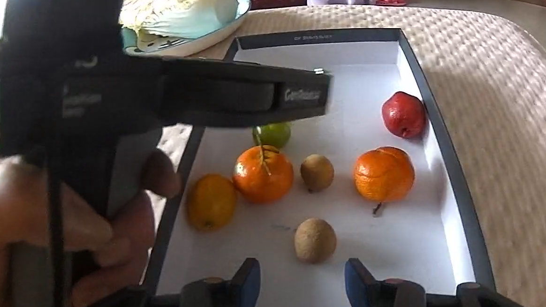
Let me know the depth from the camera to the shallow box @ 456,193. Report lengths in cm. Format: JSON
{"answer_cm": 19.3}
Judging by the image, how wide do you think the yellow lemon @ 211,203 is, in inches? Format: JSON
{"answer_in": 1.3}
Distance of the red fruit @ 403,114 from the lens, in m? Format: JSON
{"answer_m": 0.249}
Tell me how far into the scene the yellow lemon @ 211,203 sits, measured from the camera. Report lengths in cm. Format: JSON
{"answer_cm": 20.8}
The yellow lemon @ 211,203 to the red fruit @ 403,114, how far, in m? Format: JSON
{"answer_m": 0.151}
